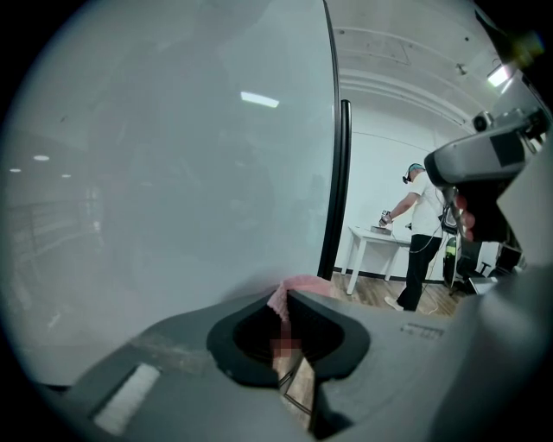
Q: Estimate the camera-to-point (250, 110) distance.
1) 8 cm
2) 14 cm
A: 1) 8 cm
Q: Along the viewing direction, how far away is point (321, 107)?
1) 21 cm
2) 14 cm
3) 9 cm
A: 2) 14 cm
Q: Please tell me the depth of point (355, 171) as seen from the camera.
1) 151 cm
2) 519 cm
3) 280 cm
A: 1) 151 cm
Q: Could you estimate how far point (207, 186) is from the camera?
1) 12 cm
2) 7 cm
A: 2) 7 cm
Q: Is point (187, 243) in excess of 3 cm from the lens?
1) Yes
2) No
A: 1) Yes
